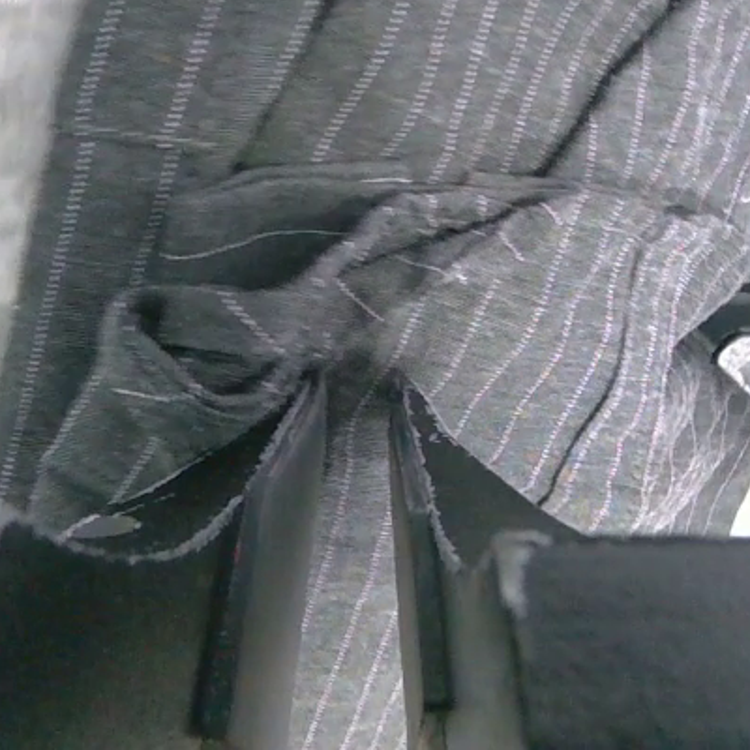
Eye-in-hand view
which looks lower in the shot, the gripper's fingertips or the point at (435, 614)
the point at (435, 614)
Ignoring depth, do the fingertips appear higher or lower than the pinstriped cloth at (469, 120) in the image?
lower
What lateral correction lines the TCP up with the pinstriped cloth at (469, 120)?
2.3 centimetres to the right
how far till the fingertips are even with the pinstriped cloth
approximately 3.9 centimetres
